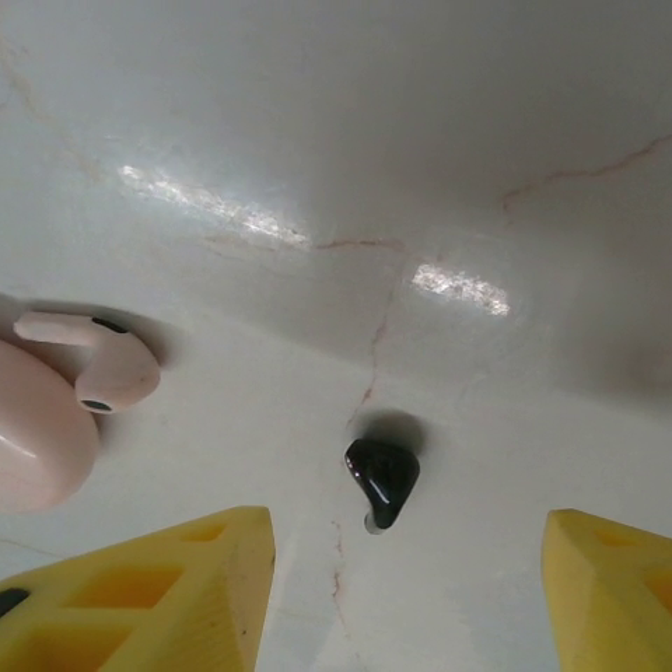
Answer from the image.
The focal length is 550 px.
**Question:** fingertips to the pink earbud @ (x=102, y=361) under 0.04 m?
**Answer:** No.

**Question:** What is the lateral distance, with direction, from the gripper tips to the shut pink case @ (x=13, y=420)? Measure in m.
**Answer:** left: 0.08

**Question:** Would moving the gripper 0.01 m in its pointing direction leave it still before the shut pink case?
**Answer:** Yes.

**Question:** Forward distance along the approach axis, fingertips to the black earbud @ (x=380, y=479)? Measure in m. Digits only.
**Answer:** 0.02

